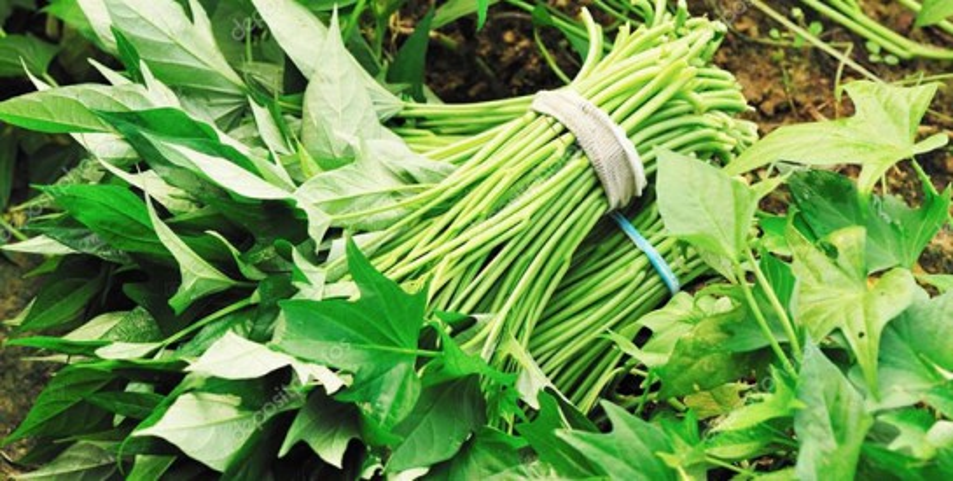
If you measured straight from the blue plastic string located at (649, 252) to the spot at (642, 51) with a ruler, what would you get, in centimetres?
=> 13.5 cm
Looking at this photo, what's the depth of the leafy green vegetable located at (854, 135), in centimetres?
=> 107.2 cm
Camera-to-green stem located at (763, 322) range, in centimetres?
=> 101.3 cm
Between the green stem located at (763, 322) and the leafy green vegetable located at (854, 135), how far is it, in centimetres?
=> 13.6 cm
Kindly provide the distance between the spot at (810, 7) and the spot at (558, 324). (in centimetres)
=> 46.4 cm
